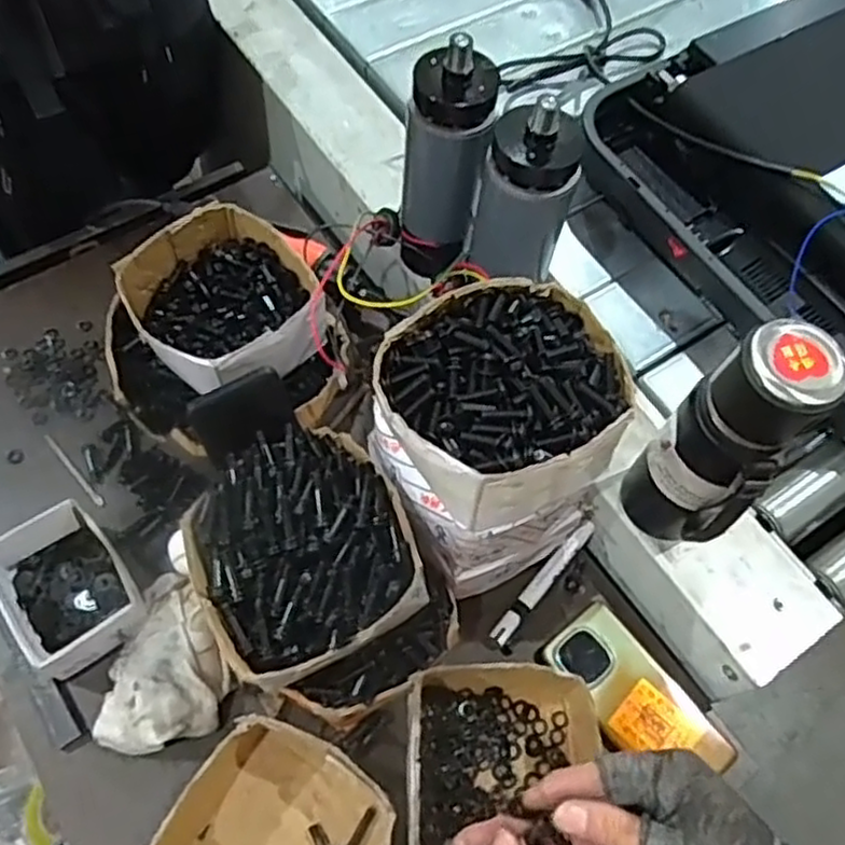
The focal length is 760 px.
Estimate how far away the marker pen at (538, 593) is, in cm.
67.9
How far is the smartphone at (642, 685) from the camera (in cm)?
64.1
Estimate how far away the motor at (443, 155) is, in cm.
67.6
